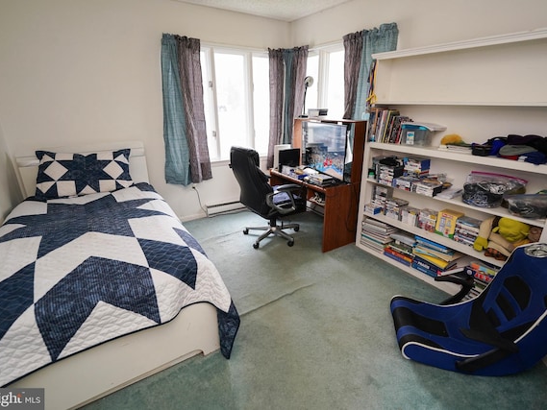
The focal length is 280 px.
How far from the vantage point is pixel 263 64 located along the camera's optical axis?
3755mm

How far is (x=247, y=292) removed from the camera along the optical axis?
7.40ft

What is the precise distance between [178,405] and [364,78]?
9.82 ft

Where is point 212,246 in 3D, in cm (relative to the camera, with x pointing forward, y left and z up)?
(298, 62, -43)

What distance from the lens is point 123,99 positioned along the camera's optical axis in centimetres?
303

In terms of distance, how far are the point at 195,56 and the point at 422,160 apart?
2.61 m

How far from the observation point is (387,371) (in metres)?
1.56

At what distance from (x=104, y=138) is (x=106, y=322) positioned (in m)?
2.30

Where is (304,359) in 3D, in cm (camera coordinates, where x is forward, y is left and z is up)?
(165, -18, -91)

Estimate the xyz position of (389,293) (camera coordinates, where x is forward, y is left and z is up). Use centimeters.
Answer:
(220, -92, -70)

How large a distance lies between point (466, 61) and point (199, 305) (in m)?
2.52

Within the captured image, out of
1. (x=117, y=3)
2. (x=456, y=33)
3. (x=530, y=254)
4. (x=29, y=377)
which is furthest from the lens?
(x=117, y=3)

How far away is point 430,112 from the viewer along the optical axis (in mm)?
2345

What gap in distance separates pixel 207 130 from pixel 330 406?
10.4ft

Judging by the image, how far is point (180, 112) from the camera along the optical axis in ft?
10.7

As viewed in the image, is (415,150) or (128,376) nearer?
(128,376)

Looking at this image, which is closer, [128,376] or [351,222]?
[128,376]

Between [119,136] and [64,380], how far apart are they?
2.44 metres

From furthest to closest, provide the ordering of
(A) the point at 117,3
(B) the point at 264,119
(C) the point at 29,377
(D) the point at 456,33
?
(B) the point at 264,119 > (A) the point at 117,3 > (D) the point at 456,33 > (C) the point at 29,377

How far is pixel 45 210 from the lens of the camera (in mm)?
2237

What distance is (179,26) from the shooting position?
309cm

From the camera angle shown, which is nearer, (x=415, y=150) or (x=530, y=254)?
(x=530, y=254)

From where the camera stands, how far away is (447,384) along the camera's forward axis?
4.84 feet
